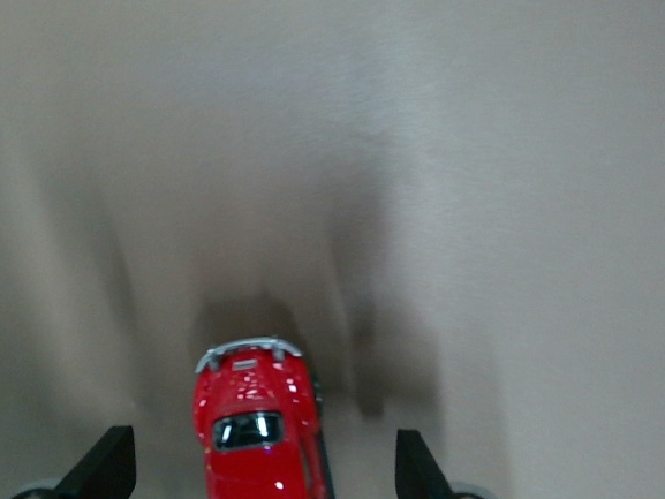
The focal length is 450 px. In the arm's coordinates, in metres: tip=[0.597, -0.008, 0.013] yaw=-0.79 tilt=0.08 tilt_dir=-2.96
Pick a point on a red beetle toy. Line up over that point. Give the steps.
Red beetle toy: pixel (262, 460)
Going straight down, the gripper lands at: (269, 440)
Gap right in the picture ~ 0.001 m
Gap up in the picture ~ 0.006 m, after correcting for the viewing angle (in raw pixels, the point is below the landing spot)
Picture right, in the arm's axes = (cos(yaw), sin(yaw)) = (cos(-0.79), sin(-0.79)) = (0.704, -0.710)
Picture up, in the arm's axes = (-sin(yaw), cos(yaw)) = (0.710, 0.704)
Move = gap right * picture right + gap up * picture up = 0.001 * (0.704, -0.710) + 0.006 * (0.710, 0.704) = (0.005, 0.004) m
Goal = tip + move = (0.597, -0.008) + (0.005, 0.004) = (0.602, -0.004) m
Distance to move = sqrt(0.005**2 + 0.004**2) = 0.006 m
Lined up to begin with (within 0.02 m)? 0.006 < 0.02, so yes
